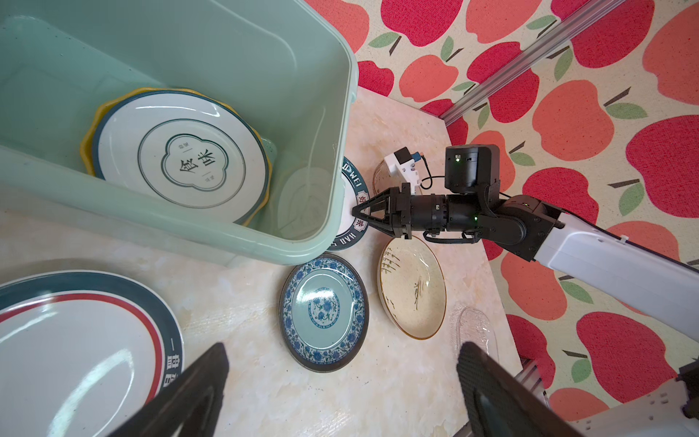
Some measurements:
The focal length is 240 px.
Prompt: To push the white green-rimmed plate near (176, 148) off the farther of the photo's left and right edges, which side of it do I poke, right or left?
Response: Left

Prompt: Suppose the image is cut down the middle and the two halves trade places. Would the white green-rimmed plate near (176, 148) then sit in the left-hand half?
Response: No

